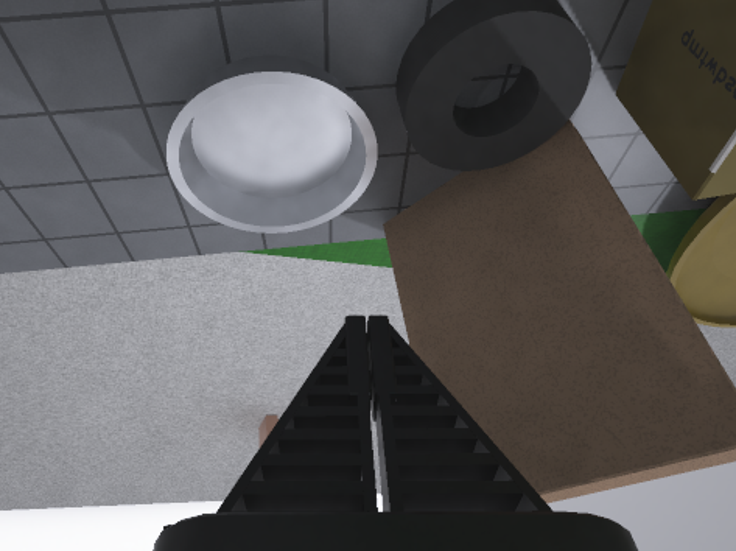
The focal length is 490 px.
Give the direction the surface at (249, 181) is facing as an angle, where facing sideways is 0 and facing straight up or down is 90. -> 90°
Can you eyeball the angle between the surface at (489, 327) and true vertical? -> 0°
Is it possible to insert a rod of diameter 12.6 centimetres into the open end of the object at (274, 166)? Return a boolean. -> False
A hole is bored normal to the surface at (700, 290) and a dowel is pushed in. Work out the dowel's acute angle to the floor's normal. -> 20°
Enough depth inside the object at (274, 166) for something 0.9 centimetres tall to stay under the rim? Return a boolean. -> True
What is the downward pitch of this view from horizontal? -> 34°
